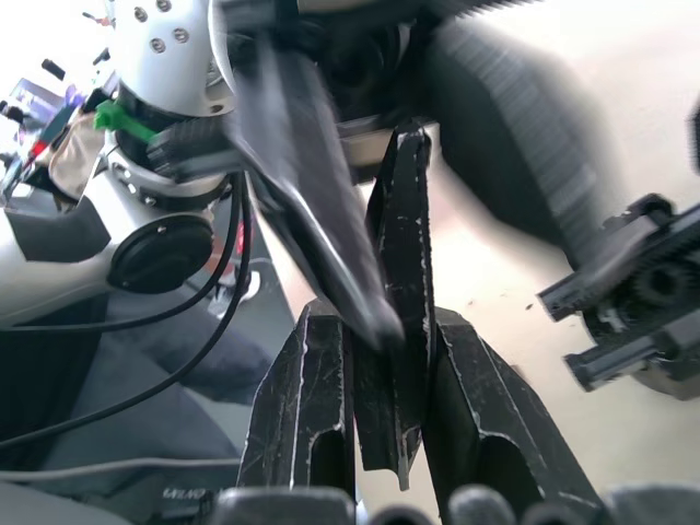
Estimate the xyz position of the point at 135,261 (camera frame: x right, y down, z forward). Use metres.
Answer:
(-0.127, 0.001, 0.250)

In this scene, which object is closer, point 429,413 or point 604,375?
point 429,413

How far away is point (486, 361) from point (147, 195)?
222 millimetres

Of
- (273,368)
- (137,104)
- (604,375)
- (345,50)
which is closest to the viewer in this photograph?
(273,368)

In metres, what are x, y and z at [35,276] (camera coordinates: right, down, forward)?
(-0.170, 0.009, 0.229)

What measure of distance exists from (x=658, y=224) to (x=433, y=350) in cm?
11.0

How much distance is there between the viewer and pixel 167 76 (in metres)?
0.177

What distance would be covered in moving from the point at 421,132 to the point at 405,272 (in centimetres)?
2.5

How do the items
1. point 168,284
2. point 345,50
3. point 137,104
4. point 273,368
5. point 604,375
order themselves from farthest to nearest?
point 168,284, point 137,104, point 604,375, point 345,50, point 273,368

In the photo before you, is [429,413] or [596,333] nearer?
[429,413]

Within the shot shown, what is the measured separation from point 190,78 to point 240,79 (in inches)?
4.42

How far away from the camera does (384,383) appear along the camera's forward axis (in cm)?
7.5

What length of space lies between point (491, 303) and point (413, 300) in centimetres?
18.2

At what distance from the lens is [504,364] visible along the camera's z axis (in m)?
0.068

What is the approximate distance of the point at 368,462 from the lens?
0.261 ft

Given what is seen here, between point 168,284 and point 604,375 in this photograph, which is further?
point 168,284

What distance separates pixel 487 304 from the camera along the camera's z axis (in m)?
0.243

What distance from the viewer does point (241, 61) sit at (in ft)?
0.281

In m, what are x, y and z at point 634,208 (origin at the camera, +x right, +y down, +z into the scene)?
(0.098, -0.018, 0.147)

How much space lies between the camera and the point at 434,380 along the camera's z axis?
7.3 centimetres

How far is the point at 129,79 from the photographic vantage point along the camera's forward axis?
17.8 centimetres

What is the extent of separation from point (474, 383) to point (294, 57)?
0.071 metres

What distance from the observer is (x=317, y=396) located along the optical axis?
6.1cm
